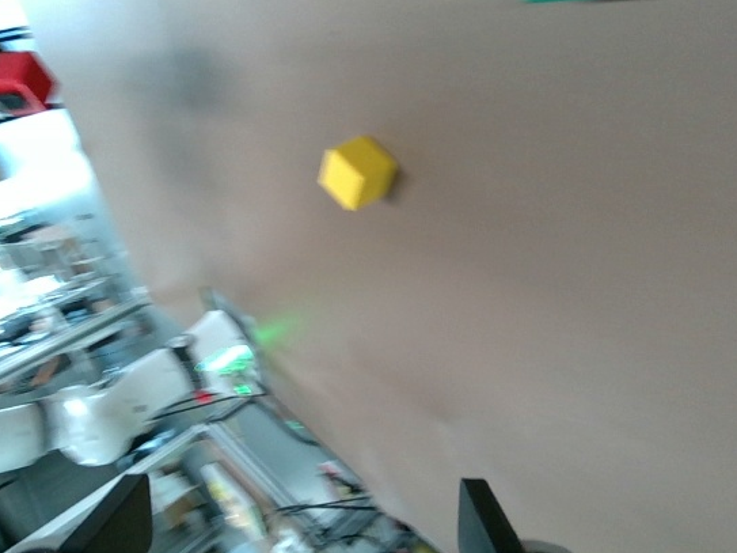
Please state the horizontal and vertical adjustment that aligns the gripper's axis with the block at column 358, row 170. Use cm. Move the gripper 2.8 cm right and 14.4 cm up.
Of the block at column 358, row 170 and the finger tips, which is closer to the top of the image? The block at column 358, row 170 is nearer the top of the image than the finger tips.
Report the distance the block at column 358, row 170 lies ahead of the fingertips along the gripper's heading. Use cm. 38.0 cm along the approach axis.
